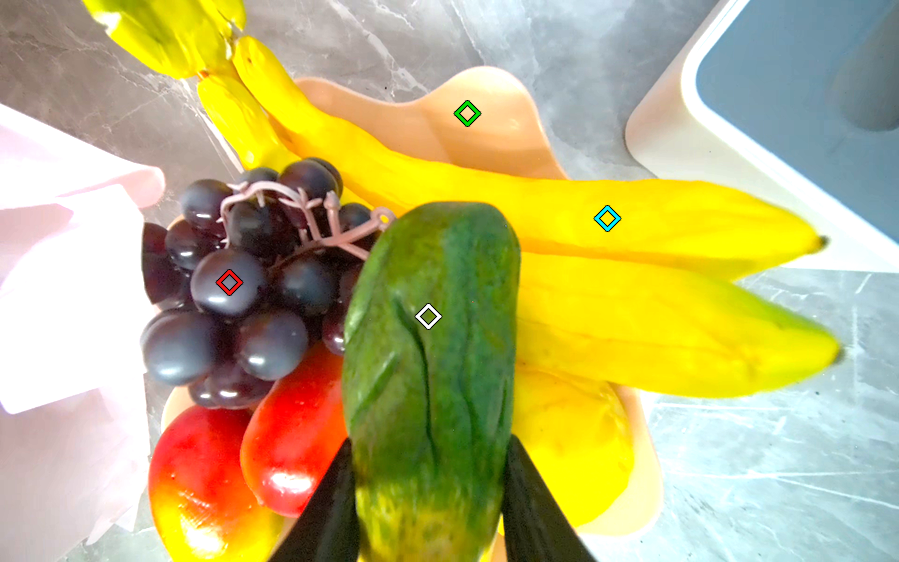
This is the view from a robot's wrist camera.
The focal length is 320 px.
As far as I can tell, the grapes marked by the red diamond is 8 centimetres from the camera.
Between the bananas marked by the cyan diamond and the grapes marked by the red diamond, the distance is 12 centimetres.
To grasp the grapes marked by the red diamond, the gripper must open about 2 centimetres.
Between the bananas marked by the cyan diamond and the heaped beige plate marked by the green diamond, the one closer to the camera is the bananas.
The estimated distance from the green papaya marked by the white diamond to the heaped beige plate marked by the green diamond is 11 centimetres.
